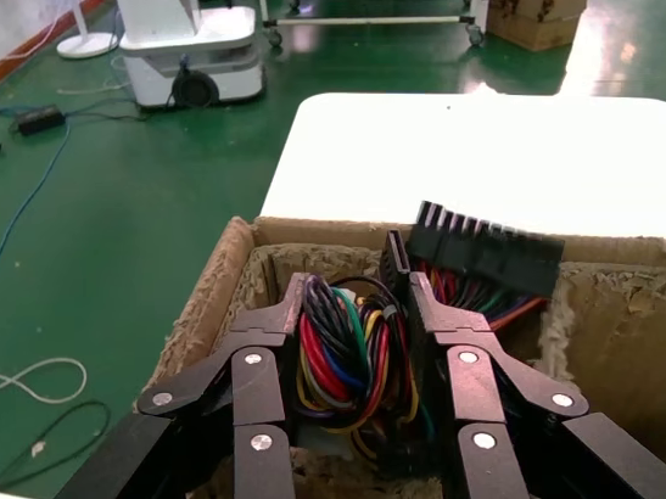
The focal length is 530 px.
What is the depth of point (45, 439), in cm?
131.1
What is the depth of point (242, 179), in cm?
205.8
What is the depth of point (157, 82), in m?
2.363
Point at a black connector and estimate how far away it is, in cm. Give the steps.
Position in the image: (43, 118)
Edges: (16, 126), (63, 114)
Span in pixels = √((63 - 16)² + (126 - 114)²) = 49 px
Real span ≈ 21.1 cm
Distance = focal length × real span / span in pixels = 530 × 21.1 / 49 = 228.2 cm
